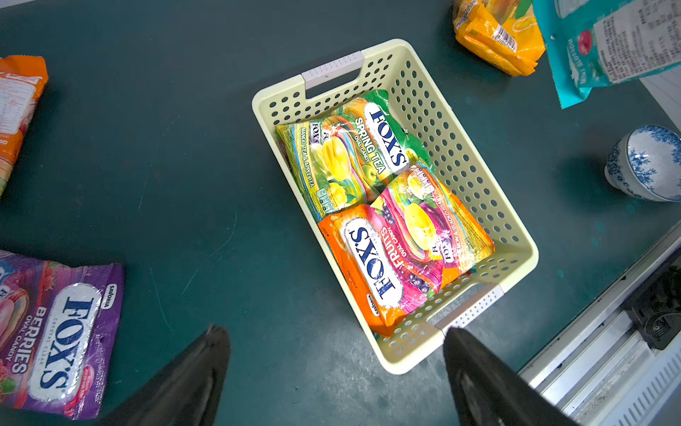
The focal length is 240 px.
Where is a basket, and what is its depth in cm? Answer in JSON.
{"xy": [393, 70], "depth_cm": 32.1}
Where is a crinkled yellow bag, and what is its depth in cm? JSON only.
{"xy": [495, 27], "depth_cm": 35.8}
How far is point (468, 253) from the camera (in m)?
0.277
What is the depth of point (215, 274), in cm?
28.1
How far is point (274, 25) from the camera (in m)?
0.365
